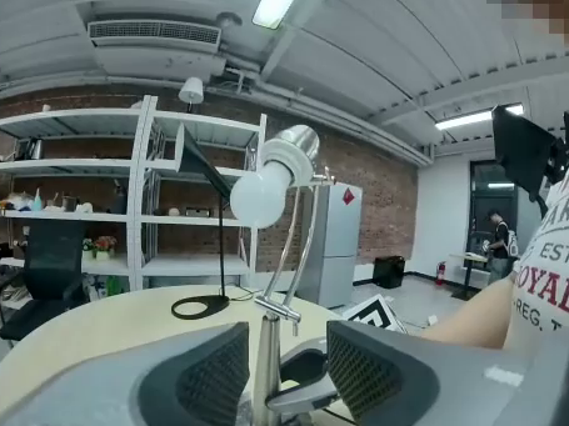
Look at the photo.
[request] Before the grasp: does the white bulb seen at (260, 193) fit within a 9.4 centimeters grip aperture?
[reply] yes
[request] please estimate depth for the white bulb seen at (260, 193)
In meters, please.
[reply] It's roughly 0.150 meters from the lens.
